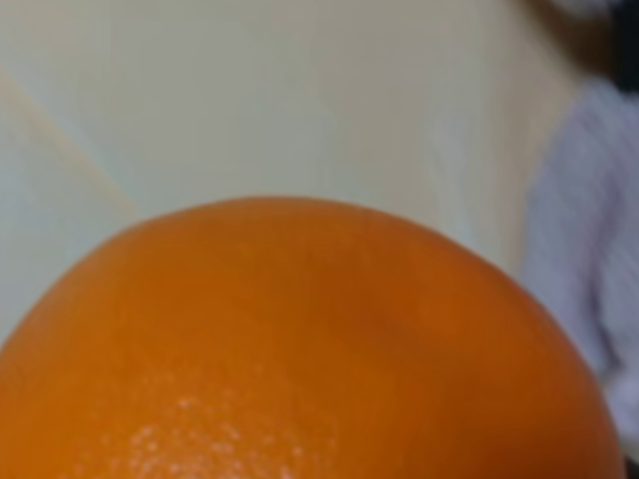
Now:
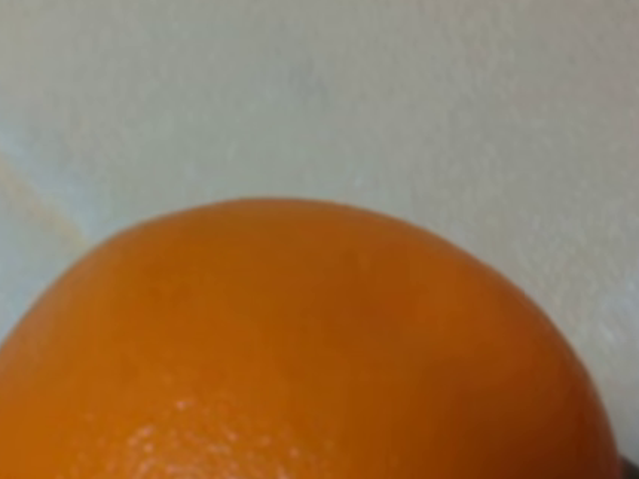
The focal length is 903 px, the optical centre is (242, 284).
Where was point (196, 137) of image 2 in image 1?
[121, 17]
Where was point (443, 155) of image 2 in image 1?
[302, 24]
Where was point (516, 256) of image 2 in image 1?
[357, 98]
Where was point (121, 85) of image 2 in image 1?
out of view
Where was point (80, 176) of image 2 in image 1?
[34, 50]
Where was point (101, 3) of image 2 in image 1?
out of view
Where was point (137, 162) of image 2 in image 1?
[77, 38]
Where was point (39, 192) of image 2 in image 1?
[3, 64]
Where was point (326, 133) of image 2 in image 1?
[216, 10]
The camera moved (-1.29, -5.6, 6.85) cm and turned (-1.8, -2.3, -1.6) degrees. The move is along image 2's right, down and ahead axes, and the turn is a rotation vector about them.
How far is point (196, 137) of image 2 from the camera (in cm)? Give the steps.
Match in image 1: (121, 17)
Lens distortion: small
Corrected for the turn = (121, 17) rotated by (1.8, 2.3, 1.6) degrees = (165, -16)
Shift in y = -16 - 137 = -153 px
Pixels from centre = -16 - 284 = -300 px
Depth = (focal length · move down - pixels from centre · move ahead) / shift = (903 · (-5.6) - (-300) · 6.85) / (-153) = (-5056.8 - (-2055)) / (-153) = -3001.8 / (-153) = 19.6 cm
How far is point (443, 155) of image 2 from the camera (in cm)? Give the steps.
Match in image 1: (302, 24)
Lens distortion: small
Corrected for the turn = (302, 24) rotated by (1.8, 2.3, 1.6) degrees = (347, -6)
Shift in y = -6 - 155 = -161 px
Pixels from centre = -6 - 284 = -290 px
Depth = (focal length · move down - pixels from centre · move ahead) / shift = (903 · (-5.6) - (-290) · 6.85) / (-161) = (-5056.8 - (-1986.5)) / (-161) = -3070.3 / (-161) = 19.1 cm
